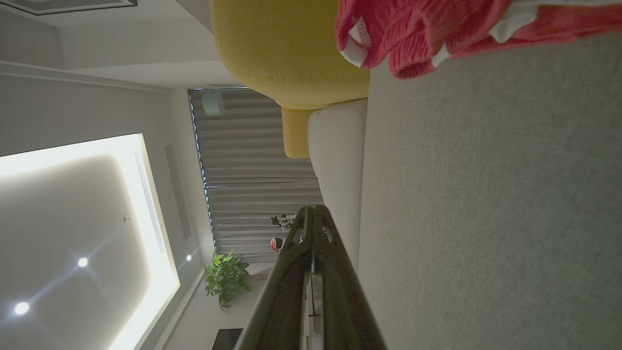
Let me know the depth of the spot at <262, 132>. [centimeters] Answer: 375.2 centimeters
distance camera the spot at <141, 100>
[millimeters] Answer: 2867 millimeters
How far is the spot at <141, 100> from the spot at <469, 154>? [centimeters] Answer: 365.8 centimeters
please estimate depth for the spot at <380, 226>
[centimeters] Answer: 32.0 centimeters
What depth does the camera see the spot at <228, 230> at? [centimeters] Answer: 426.3 centimeters
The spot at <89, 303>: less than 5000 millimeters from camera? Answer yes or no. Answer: Yes
